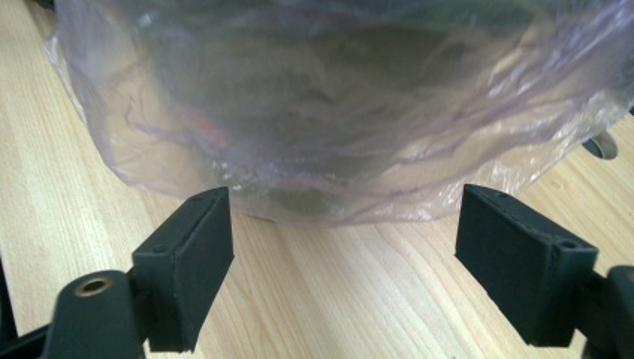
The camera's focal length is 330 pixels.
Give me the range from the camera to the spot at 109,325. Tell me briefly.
The scene depth at the spot at 109,325 is 5.1cm.
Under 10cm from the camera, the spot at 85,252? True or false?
false
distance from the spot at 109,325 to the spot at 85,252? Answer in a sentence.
A string stretched from the spot at 109,325 to the spot at 85,252 would measure 19.4cm.
